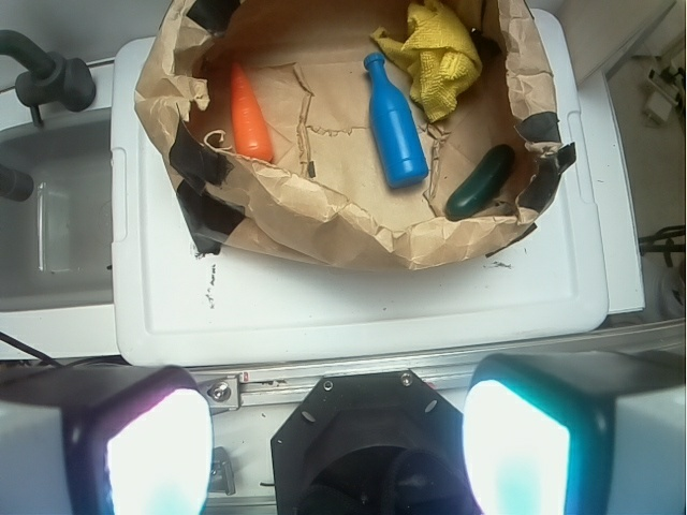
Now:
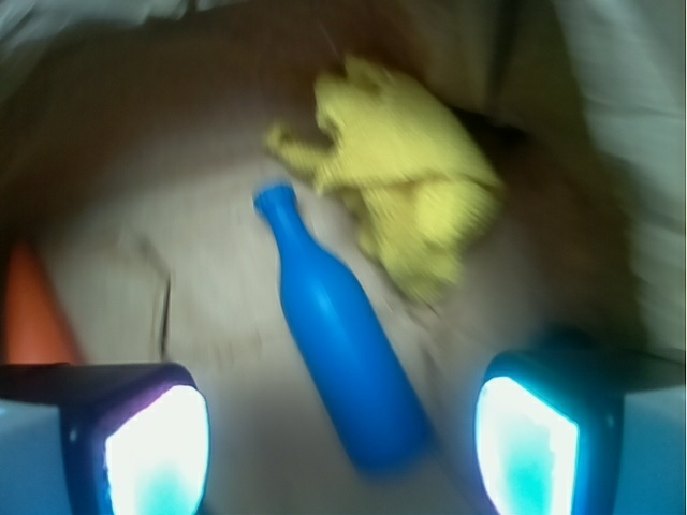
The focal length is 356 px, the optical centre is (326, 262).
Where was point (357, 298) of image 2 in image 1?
[406, 107]
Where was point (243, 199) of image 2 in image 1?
[355, 60]
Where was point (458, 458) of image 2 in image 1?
[438, 200]
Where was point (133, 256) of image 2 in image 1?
[294, 78]
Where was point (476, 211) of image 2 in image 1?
[466, 69]
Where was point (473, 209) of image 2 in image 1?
[465, 68]
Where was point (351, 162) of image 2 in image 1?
[418, 37]
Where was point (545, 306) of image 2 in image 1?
[496, 136]
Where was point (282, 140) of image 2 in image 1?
[381, 35]
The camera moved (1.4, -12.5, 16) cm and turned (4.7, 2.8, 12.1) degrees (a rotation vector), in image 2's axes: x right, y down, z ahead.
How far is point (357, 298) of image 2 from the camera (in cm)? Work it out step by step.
Match in image 1: (406, 107)
Lens distortion: small
Without the rotation = (406, 107) rotated by (-4.7, -2.8, -12.1) degrees = (356, 131)
Shift in y = 131 - 298 = -167 px
Pixels from centre = 131 - 262 = -131 px
Depth = (focal length × move down - pixels from centre × move ahead) / shift = (356 × (-12.5) - (-131) × 16) / (-167) = (-4450 - (-2096)) / (-167) = -2354 / (-167) = 14.1 cm
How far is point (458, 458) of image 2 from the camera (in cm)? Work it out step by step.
Match in image 1: (438, 200)
Lens distortion: too large to triangulate
Depth ≈ 14.1 cm
